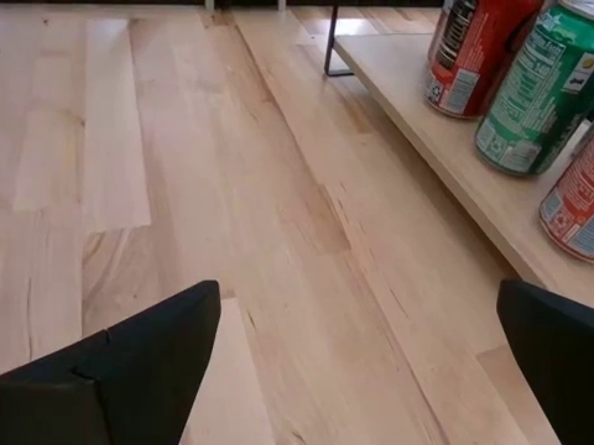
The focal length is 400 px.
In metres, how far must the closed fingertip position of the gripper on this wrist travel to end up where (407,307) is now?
0.18

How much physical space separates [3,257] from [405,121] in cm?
32.1

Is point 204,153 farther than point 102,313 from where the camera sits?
Yes

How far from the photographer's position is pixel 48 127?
14.54 inches

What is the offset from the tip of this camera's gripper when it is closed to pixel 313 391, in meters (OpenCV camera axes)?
(-0.009, 0.079, 0.123)

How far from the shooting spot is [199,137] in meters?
0.38

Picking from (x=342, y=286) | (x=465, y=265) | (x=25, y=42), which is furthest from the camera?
(x=25, y=42)

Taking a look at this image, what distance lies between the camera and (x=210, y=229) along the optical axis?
30.7cm

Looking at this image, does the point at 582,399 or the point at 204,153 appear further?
the point at 204,153

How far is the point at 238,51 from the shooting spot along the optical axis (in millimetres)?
505

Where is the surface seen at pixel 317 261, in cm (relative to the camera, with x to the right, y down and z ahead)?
(1.5, 2.9, 29.5)

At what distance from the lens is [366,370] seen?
0.793 feet

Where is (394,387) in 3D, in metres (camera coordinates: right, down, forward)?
(0.058, 0.099, 0.235)

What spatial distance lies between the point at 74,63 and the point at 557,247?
19.40 inches

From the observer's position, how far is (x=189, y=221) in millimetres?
310

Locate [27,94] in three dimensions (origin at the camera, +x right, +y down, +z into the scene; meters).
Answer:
(-0.255, -0.122, 0.399)

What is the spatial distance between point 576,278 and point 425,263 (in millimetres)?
100

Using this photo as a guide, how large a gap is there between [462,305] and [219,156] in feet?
0.78

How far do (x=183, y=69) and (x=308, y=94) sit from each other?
14.3 cm

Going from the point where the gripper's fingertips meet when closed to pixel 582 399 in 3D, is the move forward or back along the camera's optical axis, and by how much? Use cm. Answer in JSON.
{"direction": "back", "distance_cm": 3.5}

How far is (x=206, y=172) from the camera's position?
1.145ft

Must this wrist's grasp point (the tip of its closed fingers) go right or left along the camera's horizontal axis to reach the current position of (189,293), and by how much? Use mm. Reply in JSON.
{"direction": "left", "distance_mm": 44}

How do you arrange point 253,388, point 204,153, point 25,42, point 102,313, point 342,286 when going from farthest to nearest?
point 25,42, point 204,153, point 342,286, point 102,313, point 253,388

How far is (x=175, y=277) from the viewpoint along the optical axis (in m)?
0.28

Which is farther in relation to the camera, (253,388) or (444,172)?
(444,172)

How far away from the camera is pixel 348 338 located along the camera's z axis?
0.26 meters

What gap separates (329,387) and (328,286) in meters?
0.07
